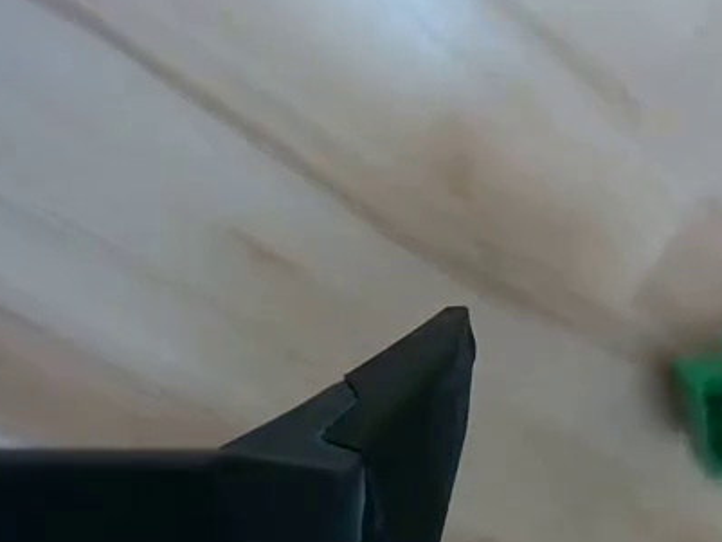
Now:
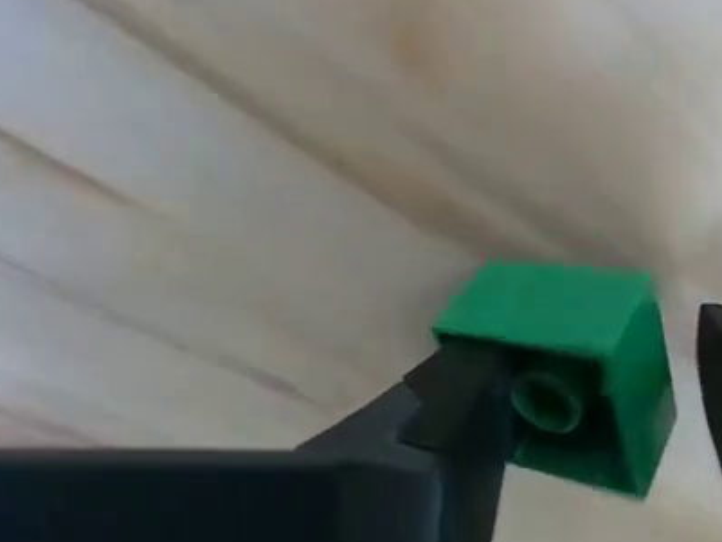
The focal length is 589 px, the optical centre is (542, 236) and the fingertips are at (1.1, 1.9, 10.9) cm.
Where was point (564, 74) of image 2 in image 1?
[544, 196]
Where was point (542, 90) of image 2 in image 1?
[533, 206]
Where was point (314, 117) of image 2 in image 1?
[410, 226]
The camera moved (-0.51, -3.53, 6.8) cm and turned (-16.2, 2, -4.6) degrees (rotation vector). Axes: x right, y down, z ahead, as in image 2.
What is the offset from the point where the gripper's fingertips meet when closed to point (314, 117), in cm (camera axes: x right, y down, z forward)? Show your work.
Same point in image 1: (410, 226)
Lens distortion: small
With the camera's turn undone = (410, 226) rotated by (16.2, -2, 4.6) degrees = (389, 41)
Parallax in y = 41 - 117 = -76 px
Pixels from centre = 41 - 236 = -195 px
Depth = (focal length * move down - pixels from centre * move ahead) / parallax = (589 * (-3.53) - (-195) * 6.8) / (-76) = (-2079.17 - (-1326)) / (-76) = -753.17 / (-76) = 9.9 cm
Right of the camera = (x - centre x) * depth / focal length = (314 - 542) * 9.9 / 589 = -3.8 cm
Down from the camera = (y - centre y) * depth / focal length = (117 - 236) * 9.9 / 589 = -2.0 cm
From the fingertips = (right, down, depth) - fingertips = (-3.8, -2.0, 9.9) - (1.1, 1.9, 10.9) = (-4.9, -3.9, -1.0) cm
If I closed now, would that point be between the fingertips? no
